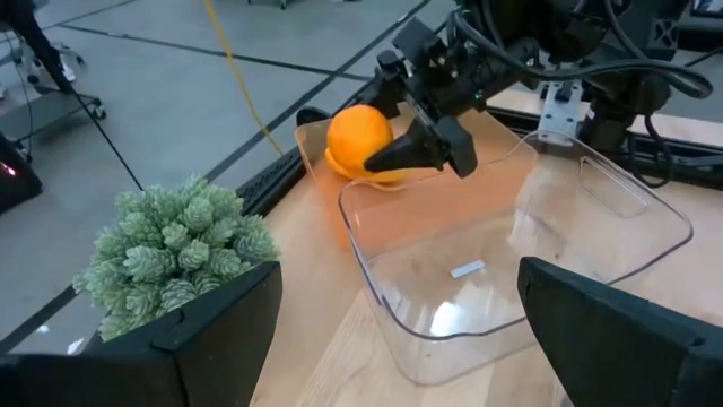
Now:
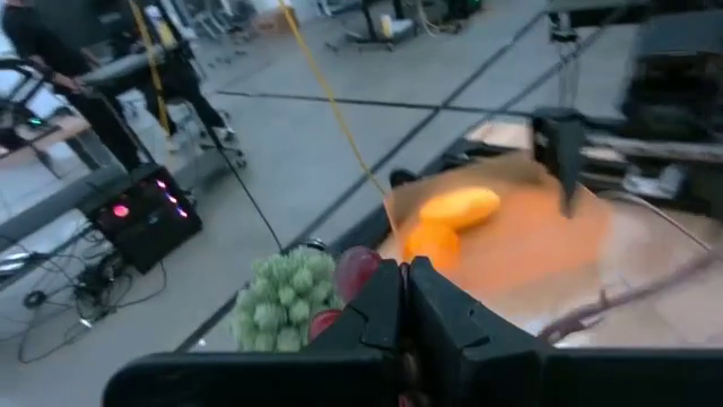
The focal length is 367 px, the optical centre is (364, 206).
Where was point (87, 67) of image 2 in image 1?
out of view
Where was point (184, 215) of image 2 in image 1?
[12, 173]
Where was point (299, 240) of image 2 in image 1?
hidden
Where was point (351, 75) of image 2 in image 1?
[239, 28]
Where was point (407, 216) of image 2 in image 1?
[322, 153]
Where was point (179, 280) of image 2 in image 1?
[6, 255]
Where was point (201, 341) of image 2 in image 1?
[44, 328]
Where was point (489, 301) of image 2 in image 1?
[415, 245]
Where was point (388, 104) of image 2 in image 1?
[280, 64]
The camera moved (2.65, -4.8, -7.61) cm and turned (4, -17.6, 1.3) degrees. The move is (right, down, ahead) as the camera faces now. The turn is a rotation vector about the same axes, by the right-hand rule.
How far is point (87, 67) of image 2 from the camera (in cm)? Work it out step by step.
Same point in image 1: out of view, so can't triangulate
Depth by eye ≈ 239.6 cm
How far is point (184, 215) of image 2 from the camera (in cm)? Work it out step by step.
Same point in image 1: (12, 173)
Lens distortion: small
Without the rotation = (12, 173) rotated by (-4, 17.6, -1.3) degrees = (184, 208)
Shift in y = 208 - 215 = -7 px, too small to triangulate
Depth by eye ≈ 229.4 cm
